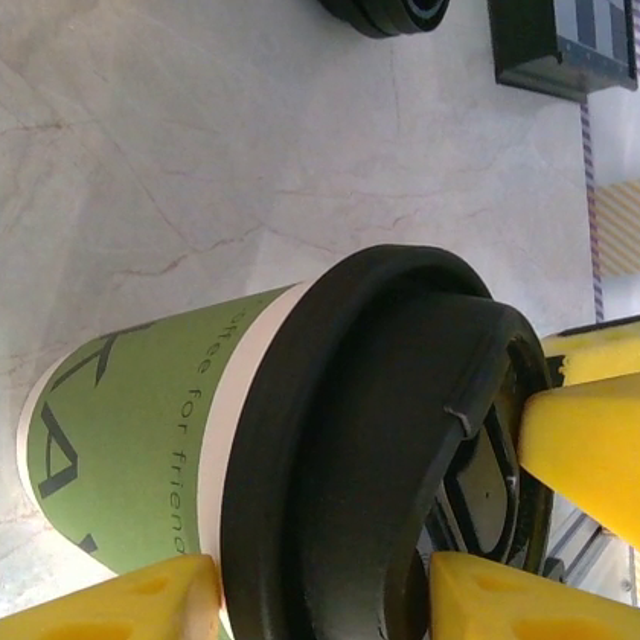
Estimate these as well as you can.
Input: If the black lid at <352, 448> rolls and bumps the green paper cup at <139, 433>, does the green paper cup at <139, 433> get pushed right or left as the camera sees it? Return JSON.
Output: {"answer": "left"}
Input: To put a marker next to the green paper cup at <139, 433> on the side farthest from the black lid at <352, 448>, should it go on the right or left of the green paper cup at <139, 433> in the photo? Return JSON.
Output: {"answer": "left"}
